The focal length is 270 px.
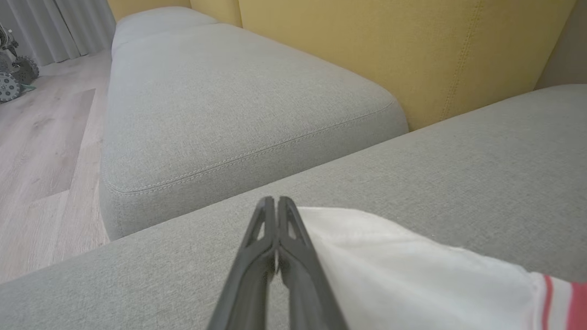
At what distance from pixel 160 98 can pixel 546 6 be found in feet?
2.33

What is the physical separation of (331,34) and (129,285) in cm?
72.2

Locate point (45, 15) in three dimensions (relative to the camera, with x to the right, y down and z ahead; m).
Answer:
(-2.337, -1.431, 2.347)

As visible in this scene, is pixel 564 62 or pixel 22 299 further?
pixel 564 62

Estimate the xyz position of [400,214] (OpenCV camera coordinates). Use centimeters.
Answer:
(9.0, 4.2, 23.0)

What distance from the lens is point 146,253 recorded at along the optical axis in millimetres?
221

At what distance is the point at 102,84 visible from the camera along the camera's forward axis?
1815mm

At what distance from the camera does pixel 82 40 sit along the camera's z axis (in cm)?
258.8

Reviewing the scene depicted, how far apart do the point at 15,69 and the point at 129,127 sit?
2.42m

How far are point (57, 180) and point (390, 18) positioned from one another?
120.3 centimetres

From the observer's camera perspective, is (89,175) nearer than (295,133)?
No

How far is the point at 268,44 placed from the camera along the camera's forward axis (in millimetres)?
839

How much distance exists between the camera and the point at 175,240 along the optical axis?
0.23 m

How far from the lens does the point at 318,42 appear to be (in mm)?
784

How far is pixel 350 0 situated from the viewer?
62.9 cm

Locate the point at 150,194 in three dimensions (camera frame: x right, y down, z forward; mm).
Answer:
(-199, 41, 359)

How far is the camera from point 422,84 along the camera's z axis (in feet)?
1.77

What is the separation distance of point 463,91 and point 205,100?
476mm

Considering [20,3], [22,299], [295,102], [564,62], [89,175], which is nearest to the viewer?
[22,299]

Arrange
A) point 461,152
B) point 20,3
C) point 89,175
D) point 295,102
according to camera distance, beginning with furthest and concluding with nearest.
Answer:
point 20,3 → point 89,175 → point 295,102 → point 461,152

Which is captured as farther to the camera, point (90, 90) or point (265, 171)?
point (90, 90)

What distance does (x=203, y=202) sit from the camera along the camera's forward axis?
38.2 cm

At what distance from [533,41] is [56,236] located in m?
1.24
